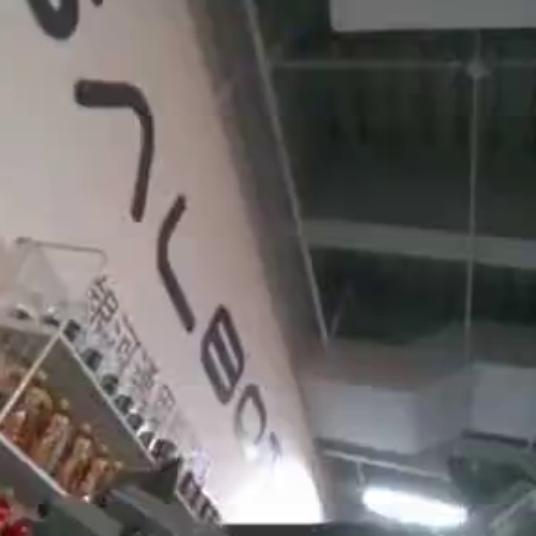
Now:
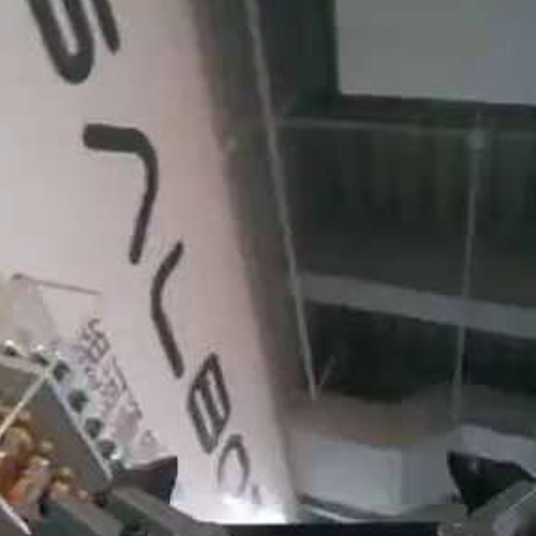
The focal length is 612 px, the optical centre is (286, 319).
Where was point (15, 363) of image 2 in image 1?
[27, 325]
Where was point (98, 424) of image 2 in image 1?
[114, 380]
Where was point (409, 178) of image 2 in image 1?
[410, 114]
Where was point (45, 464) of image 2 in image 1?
[65, 421]
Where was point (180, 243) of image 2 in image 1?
[181, 197]
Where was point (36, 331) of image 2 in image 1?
[45, 293]
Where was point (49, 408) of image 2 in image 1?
[65, 367]
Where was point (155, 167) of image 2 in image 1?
[151, 121]
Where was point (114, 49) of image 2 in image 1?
[99, 1]
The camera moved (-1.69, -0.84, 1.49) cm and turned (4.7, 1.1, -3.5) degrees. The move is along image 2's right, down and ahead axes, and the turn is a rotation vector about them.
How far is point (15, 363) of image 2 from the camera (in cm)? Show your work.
Same point in image 1: (27, 325)
Lens distortion: small
Without the rotation = (27, 325) rotated by (-4.7, -1.1, 3.5) degrees = (11, 359)
Disparity in x = 11 − 15 = -4 px, too small to triangulate
Estimated depth ≈ 159.3 cm
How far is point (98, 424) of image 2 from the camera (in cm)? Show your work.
Same point in image 1: (114, 380)
Lens distortion: small
Without the rotation = (114, 380) rotated by (-4.7, -1.1, 3.5) degrees = (94, 420)
Disparity in x = 94 − 98 = -4 px, too small to triangulate
Estimated depth ≈ 181.5 cm
